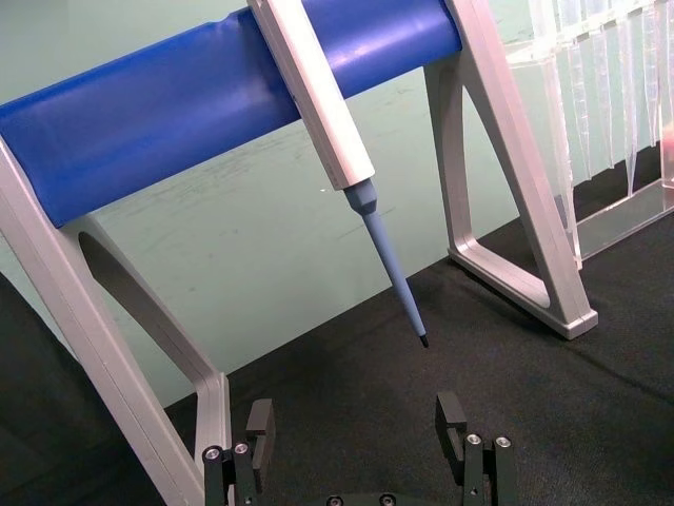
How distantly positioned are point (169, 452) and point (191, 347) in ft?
0.408

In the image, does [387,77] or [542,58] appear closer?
[387,77]

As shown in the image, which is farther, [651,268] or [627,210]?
[627,210]

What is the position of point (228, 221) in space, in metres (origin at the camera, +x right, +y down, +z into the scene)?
(-0.180, -0.040, 0.675)

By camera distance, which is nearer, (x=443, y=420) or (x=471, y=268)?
(x=443, y=420)

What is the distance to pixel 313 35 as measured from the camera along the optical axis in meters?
0.218

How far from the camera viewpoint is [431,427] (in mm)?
279

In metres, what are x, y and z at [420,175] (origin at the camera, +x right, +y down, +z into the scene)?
(0.151, -0.131, 0.765)

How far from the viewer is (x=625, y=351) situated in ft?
0.900

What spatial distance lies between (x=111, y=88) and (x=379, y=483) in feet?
0.922

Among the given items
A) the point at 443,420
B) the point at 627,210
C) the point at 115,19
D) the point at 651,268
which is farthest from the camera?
the point at 115,19

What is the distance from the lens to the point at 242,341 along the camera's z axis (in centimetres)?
74.8

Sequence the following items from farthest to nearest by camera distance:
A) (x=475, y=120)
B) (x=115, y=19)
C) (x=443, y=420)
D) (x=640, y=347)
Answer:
1. (x=475, y=120)
2. (x=115, y=19)
3. (x=640, y=347)
4. (x=443, y=420)

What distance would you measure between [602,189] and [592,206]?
32 millimetres

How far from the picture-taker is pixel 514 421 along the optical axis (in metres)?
0.261

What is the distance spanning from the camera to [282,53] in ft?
0.696

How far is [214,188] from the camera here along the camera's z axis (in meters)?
0.650

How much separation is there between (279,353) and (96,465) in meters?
0.189

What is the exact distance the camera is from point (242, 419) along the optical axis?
14.13 inches

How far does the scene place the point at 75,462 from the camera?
1.254 feet

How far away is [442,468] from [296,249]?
0.514 metres

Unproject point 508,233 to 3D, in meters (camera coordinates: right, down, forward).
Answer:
(0.182, -0.014, 0.446)
